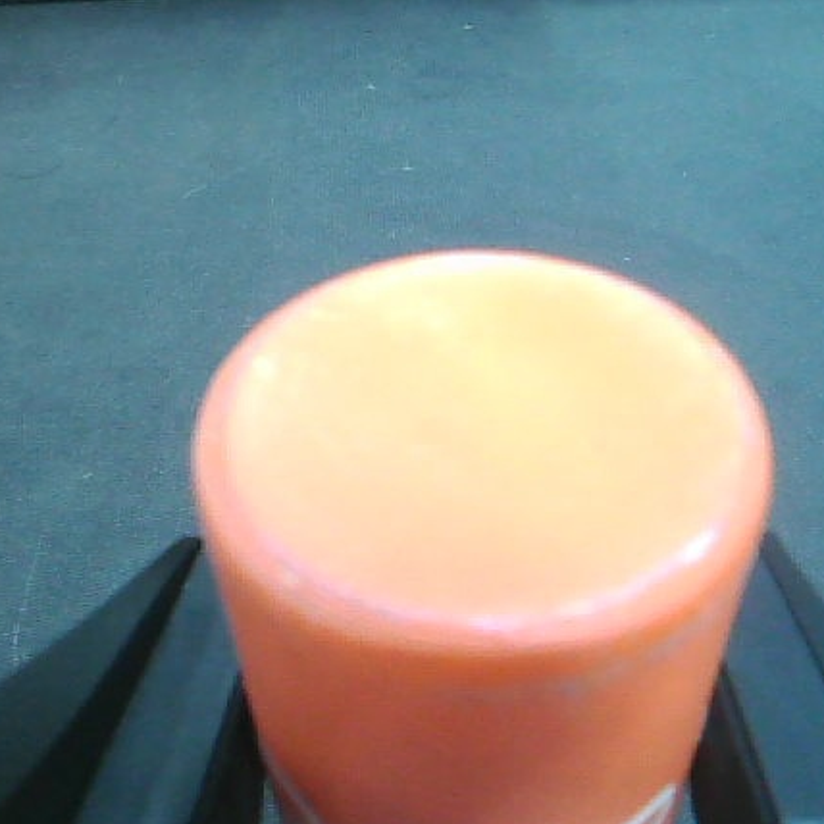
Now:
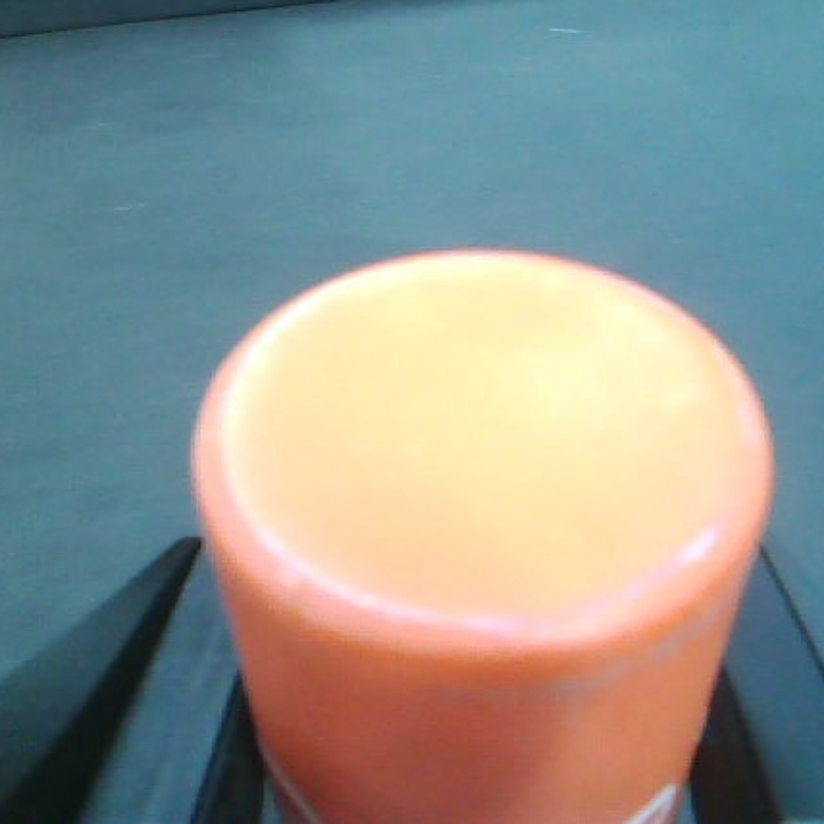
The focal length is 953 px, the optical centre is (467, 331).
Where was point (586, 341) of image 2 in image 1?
moved
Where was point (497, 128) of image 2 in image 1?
[764, 124]
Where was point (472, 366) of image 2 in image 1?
moved
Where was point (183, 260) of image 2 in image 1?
[452, 224]
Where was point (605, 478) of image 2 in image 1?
moved
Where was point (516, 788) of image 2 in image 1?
moved
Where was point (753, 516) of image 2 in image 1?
on the gripper
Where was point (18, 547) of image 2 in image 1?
hidden
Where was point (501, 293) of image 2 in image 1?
moved
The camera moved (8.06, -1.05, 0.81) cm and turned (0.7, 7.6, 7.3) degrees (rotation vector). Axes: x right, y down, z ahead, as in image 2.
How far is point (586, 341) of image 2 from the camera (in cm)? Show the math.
Same point in image 1: it moved, so can't triangulate
Depth by eye ≈ 9.0 cm
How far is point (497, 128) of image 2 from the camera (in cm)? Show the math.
Same point in image 1: (764, 124)
Lens distortion: small
With the camera's turn undone = (764, 124) rotated by (-0.7, -7.6, -7.3) degrees = (603, 115)
Shift in x = 603 - 497 = 106 px
Pixels from centre = 603 - 467 = 136 px
Depth = (focal length × move right - pixels from centre × move ahead) / shift = (953 × 8.06 - 136 × 0.81) / 106 = (7681.18 - 110.16) / 106 = 7571.02 / 106 = 71.4 cm
